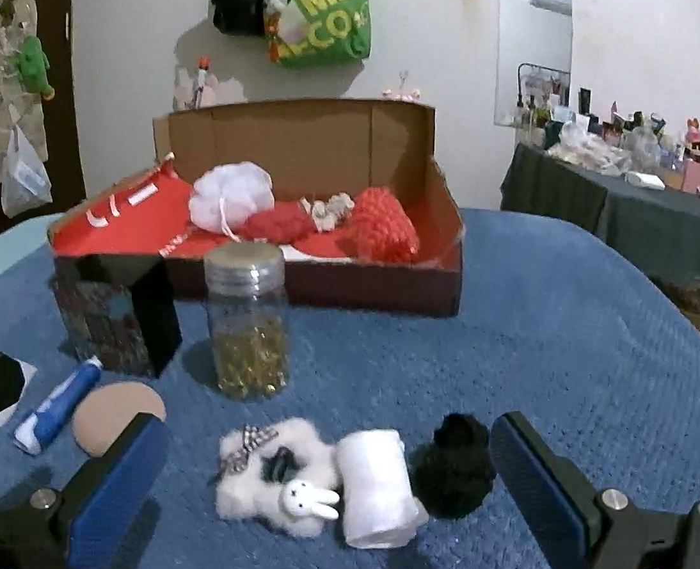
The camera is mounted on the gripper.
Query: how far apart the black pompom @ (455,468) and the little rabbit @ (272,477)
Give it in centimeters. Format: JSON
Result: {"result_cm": 7.5}
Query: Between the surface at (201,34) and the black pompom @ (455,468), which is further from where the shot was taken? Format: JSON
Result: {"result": "surface at (201,34)"}
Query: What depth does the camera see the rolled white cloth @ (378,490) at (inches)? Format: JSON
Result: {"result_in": 5.3}
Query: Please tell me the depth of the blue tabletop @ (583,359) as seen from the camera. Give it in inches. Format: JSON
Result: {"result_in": 9.3}
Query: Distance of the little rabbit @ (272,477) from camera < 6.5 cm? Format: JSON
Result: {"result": false}
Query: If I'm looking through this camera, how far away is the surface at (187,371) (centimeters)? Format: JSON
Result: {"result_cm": 22.1}
